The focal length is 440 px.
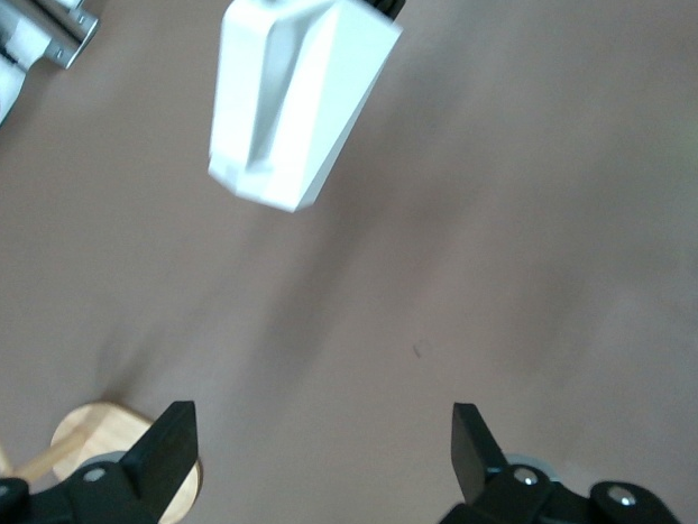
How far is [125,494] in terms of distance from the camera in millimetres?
95

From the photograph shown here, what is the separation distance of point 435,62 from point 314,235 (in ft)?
1.034

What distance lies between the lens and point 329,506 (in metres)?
0.631

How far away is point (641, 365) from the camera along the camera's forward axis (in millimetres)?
653

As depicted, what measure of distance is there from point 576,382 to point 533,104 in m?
0.423

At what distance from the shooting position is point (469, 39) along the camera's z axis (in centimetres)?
65.0

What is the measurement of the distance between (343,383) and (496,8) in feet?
1.988

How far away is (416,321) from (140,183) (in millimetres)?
449

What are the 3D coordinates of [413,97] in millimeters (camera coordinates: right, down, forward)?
(96, -245, 645)

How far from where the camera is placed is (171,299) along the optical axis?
62.7 centimetres

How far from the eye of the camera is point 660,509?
0.303 feet

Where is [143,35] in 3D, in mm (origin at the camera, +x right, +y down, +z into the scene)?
(-300, -330, 632)

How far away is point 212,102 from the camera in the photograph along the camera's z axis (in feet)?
2.080

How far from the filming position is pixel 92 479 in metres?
0.102

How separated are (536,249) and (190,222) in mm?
514

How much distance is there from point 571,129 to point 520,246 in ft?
0.641

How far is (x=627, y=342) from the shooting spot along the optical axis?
2.142 ft

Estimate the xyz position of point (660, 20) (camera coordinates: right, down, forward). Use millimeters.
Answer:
(478, -370, 663)
